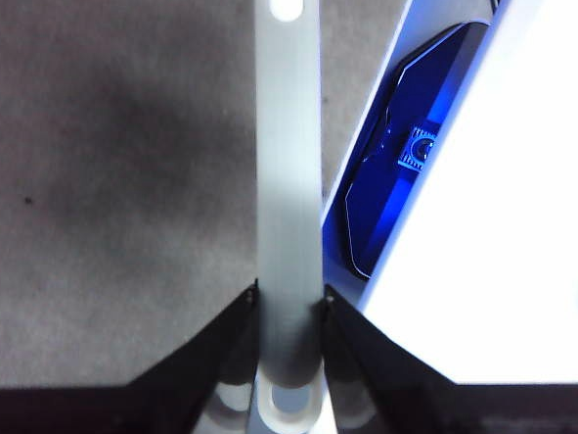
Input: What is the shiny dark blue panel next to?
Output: The dark blue panel is next to a bright white surface on its right.
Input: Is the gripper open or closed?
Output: The gripper looks closed, or nearly closed, with its dark jaws close together at the bottom of the photo.
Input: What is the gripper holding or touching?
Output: A long, pale grey strip with rounded ends
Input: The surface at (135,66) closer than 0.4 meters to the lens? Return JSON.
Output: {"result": true}
